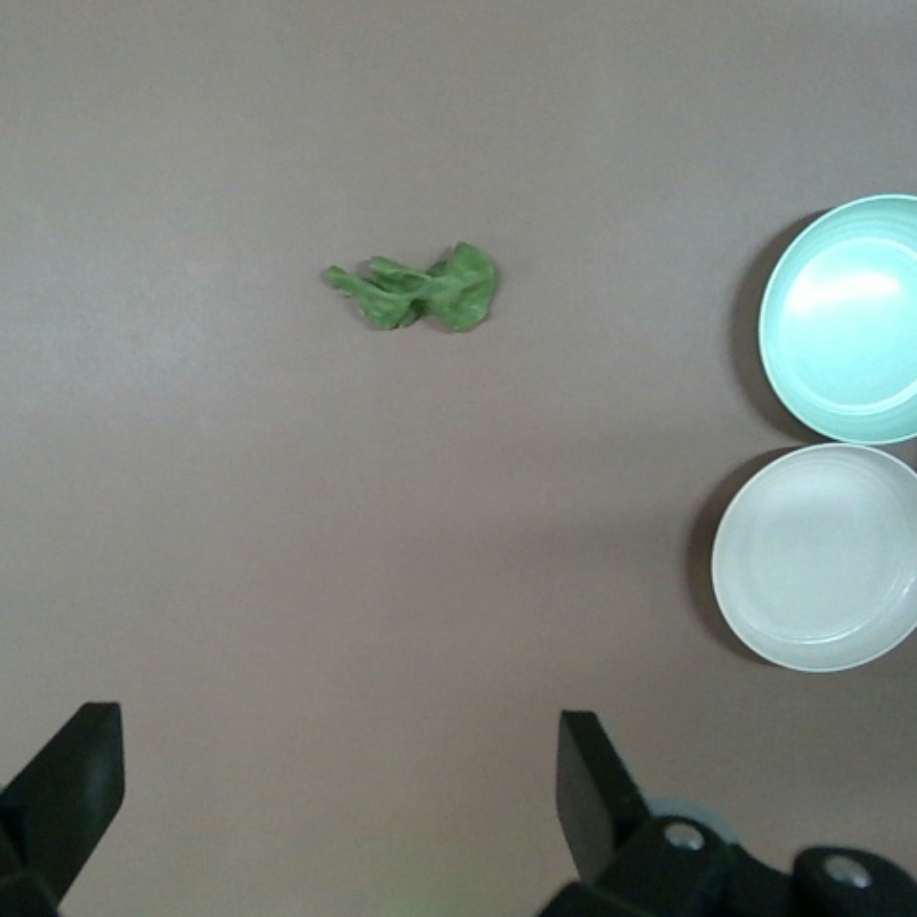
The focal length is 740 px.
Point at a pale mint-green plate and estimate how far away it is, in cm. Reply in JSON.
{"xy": [875, 314], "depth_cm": 60.7}
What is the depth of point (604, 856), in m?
0.116
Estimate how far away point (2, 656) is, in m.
0.651
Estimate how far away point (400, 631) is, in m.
0.649
